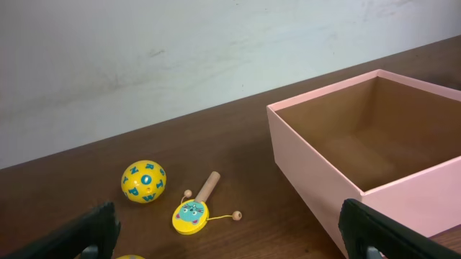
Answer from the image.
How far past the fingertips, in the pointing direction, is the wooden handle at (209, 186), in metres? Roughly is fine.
0.20
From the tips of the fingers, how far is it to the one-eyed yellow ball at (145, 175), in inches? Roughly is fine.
11
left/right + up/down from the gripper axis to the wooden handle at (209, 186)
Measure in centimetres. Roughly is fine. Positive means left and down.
3, 16
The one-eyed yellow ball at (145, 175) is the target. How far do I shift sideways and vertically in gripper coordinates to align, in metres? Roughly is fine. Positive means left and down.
0.12, 0.13
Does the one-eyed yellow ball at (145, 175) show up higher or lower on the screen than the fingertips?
higher
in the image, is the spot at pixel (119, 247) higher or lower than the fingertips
lower
